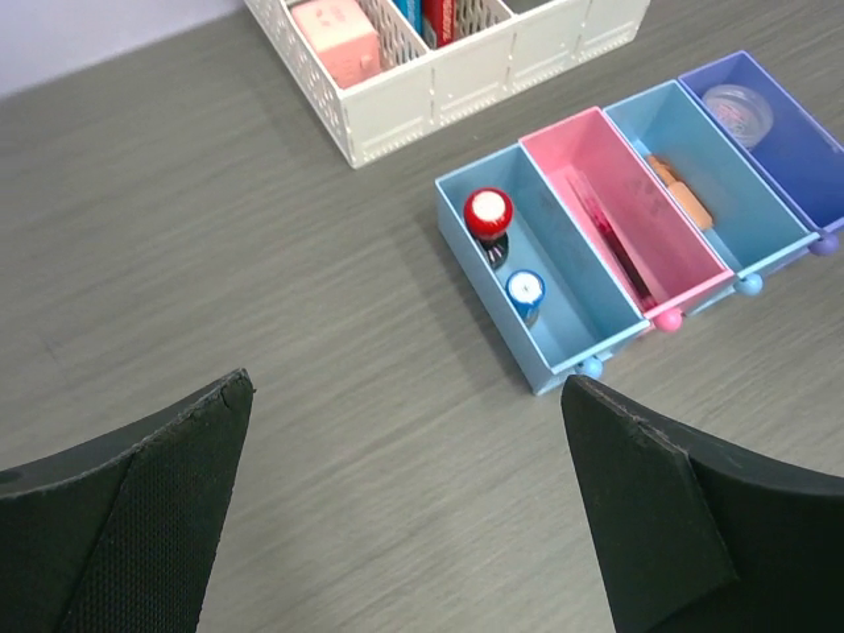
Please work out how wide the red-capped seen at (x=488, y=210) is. 3.5 centimeters.
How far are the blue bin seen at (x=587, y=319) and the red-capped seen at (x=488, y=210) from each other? 12.2 centimeters.
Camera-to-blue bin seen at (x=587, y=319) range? 41.0 centimeters.
